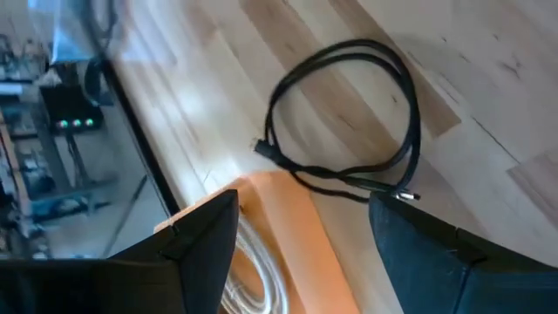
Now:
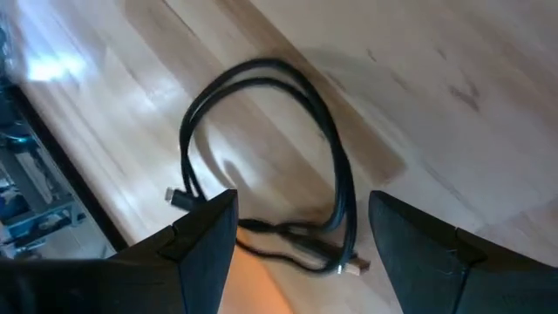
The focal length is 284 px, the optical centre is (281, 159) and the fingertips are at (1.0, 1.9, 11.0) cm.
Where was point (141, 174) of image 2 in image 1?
[216, 137]
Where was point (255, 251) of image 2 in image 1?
[320, 189]
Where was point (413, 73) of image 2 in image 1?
[474, 52]
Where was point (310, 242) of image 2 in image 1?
[368, 181]
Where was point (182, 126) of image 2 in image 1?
[273, 92]
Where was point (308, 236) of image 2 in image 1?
[366, 179]
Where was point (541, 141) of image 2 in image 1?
out of view
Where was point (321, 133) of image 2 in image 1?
[398, 98]
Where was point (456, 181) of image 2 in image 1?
[499, 133]
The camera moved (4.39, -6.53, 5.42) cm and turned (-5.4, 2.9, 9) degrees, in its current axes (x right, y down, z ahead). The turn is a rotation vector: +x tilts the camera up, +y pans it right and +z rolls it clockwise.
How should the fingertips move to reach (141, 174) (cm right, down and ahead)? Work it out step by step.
Match in image 1: (216, 137)
Lens distortion: small
Corrected for the turn = (216, 137) rotated by (5.4, -2.9, -9) degrees = (195, 121)
Shift in x = 195 - 141 = 54 px
Pixels from centre = 195 - 281 = -86 px
Depth = (focal length * move right - pixels from centre * move ahead) / shift = (284 * 4.39 - (-86) * 5.42) / 54 = (1246.76 - (-466.12)) / 54 = 1712.88 / 54 = 31.7 cm
Right of the camera = (x - centre x) * depth / focal length = (141 - 281) * 31.7 / 284 = -15.6 cm
Down from the camera = (y - centre y) * depth / focal length = (174 - 159) * 31.7 / 284 = 1.7 cm
From the fingertips = (right, down, depth) - fingertips = (-15.6, 1.7, 31.7) - (1.0, 1.9, 11.0) = (-16.6, -0.2, 20.7) cm
If I closed now, would that point be between the fingertips? no
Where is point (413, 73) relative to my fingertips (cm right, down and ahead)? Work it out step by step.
Match in image 1: (474, 52)
Lens distortion: small
Corrected for the turn = (474, 52) rotated by (5.4, -2.9, -9) degrees = (441, -4)
Shift in y = -4 - 73 = -77 px
Pixels from centre = -4 - 159 = -163 px
Depth = (focal length * move down - pixels from centre * move ahead) / shift = (284 * (-6.53) - (-163) * 5.42) / (-77) = (-1854.52 - (-883.46)) / (-77) = -971.06 / (-77) = 12.6 cm
Right of the camera = (x - centre x) * depth / focal length = (413 - 281) * 12.6 / 284 = 5.9 cm
Down from the camera = (y - centre y) * depth / focal length = (73 - 159) * 12.6 / 284 = -3.8 cm
From the fingertips = (right, down, depth) - fingertips = (5.9, -3.8, 12.6) - (1.0, 1.9, 11.0) = (4.9, -5.7, 1.6) cm
If I closed now, would that point be between the fingertips? no
